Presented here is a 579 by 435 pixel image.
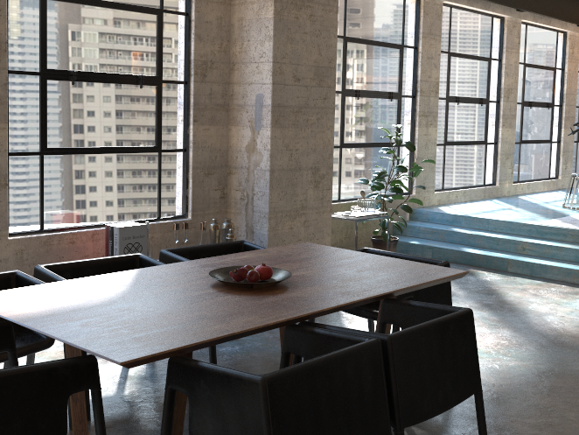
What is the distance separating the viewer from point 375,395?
316cm

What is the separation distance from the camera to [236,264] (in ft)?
15.0

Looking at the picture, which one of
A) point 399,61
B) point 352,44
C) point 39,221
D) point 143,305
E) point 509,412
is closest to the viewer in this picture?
point 143,305

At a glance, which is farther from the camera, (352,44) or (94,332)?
(352,44)

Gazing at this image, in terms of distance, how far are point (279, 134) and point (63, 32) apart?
6.91 ft

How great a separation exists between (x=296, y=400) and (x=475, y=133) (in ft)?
29.2

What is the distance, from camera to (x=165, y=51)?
698cm

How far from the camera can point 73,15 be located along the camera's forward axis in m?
6.28

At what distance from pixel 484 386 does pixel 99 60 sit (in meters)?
4.03

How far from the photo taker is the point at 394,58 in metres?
9.48

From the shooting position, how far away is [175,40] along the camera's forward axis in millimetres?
7038

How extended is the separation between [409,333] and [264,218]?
159 inches

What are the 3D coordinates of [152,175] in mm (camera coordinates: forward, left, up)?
(7035, 1229, 381)

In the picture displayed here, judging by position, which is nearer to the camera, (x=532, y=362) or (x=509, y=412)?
(x=509, y=412)

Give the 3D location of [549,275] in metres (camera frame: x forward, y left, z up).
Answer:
(7.97, -2.70, -0.60)

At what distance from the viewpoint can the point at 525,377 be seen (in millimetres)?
4978

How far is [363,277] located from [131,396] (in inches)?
59.4

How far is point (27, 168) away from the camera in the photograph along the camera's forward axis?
616 centimetres

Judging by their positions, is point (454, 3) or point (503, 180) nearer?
point (454, 3)

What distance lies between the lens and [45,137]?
6.23 metres

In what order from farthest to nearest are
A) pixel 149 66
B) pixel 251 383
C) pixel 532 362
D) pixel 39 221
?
pixel 149 66 → pixel 39 221 → pixel 532 362 → pixel 251 383

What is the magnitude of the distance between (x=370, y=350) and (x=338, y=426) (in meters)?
0.34

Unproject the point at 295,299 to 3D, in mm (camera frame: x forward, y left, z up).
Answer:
(3760, -29, -395)
